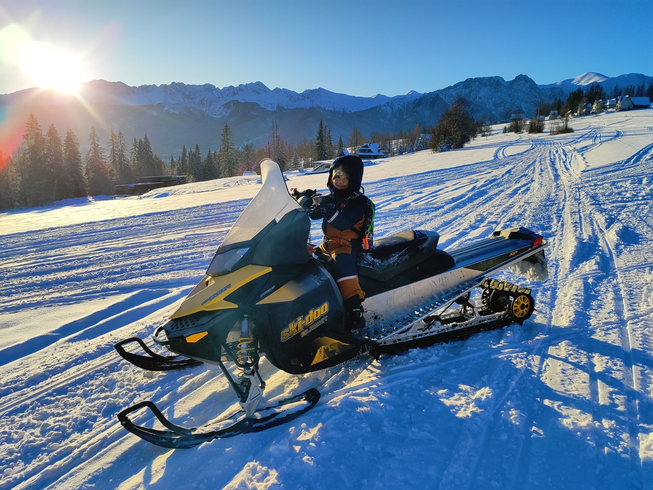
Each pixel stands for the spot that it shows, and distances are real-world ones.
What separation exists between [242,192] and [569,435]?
1656cm

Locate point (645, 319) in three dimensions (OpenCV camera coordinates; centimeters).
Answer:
(324, 76, 346)

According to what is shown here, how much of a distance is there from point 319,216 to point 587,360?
267 centimetres

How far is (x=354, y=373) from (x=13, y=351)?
11.8 feet

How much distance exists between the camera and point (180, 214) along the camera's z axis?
1148cm

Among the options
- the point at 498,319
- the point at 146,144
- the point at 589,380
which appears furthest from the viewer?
the point at 146,144

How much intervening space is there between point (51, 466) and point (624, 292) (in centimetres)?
568

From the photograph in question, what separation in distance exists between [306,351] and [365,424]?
0.70 meters

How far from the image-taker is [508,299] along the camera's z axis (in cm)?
364

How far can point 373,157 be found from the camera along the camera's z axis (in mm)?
60062

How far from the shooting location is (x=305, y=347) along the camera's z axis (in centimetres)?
279

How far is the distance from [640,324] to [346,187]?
10.6 feet

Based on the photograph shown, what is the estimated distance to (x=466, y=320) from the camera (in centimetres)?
357

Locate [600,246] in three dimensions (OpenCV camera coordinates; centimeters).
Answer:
(438, 3, 546)

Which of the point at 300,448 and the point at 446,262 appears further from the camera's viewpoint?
the point at 446,262

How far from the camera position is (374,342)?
307 centimetres

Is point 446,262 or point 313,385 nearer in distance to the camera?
point 313,385

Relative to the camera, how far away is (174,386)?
9.81 feet

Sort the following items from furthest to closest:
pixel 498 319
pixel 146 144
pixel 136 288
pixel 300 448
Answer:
pixel 146 144 → pixel 136 288 → pixel 498 319 → pixel 300 448

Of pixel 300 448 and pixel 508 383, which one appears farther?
pixel 508 383

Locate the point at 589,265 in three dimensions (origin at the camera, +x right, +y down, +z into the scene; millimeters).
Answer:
(3707, 293, 4820)

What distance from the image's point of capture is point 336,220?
3.10m

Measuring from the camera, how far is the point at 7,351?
3.59 meters
